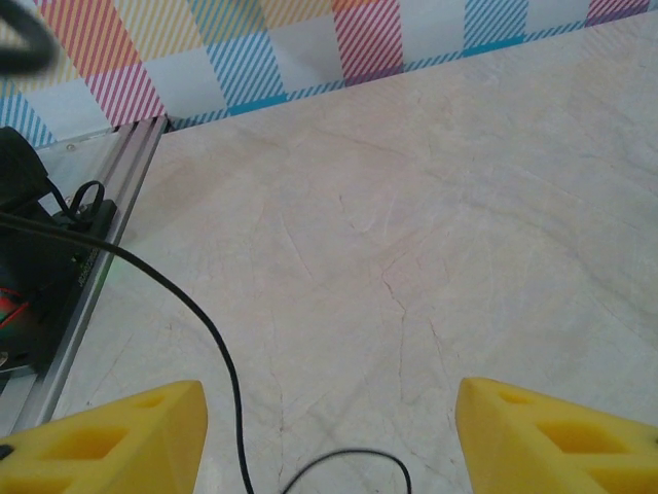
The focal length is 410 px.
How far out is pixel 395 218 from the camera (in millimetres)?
322

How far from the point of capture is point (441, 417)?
0.206m

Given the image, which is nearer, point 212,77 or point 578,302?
point 578,302

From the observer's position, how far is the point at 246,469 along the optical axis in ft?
0.678

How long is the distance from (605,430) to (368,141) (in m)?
0.375

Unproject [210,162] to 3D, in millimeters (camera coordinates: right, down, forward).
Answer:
(-128, -97, 452)

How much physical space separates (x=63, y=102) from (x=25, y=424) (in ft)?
1.534

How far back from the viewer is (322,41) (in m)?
0.541

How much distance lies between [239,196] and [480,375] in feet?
0.882

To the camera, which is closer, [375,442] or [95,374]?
[375,442]

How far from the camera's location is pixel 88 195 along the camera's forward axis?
43.9 cm

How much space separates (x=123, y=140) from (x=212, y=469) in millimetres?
478

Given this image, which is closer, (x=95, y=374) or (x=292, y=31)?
(x=95, y=374)

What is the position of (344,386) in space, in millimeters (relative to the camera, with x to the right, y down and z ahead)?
(12, 78, 229)

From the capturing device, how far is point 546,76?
0.438m

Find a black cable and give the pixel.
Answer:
[213,331]

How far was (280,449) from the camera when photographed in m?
0.211

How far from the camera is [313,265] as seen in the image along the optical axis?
30.4 centimetres
